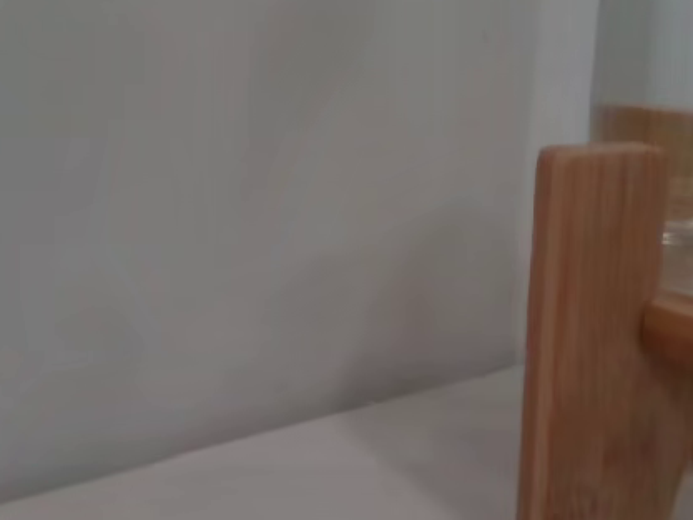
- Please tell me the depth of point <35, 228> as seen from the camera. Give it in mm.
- approx. 361 millimetres
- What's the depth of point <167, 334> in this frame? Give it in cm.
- approx. 40.4 centimetres
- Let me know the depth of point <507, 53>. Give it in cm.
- approx. 47.5 centimetres
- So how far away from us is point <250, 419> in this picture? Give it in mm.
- approx. 439 millimetres
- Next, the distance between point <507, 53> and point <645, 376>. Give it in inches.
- approx. 9.4 inches
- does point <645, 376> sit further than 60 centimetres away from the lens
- no
